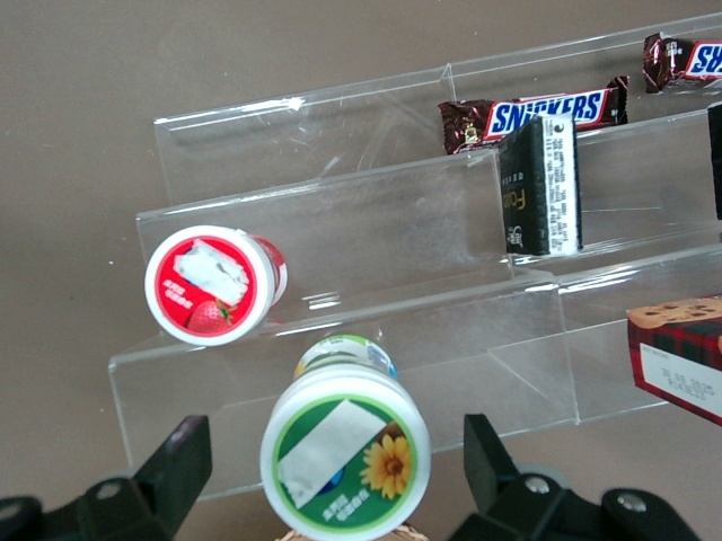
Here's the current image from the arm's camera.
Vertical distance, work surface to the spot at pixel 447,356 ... 14.2 cm
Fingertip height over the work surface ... 21.1 cm
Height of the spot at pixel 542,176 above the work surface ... 13.9 cm
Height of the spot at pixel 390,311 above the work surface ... 14.3 cm
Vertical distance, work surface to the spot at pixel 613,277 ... 13.9 cm
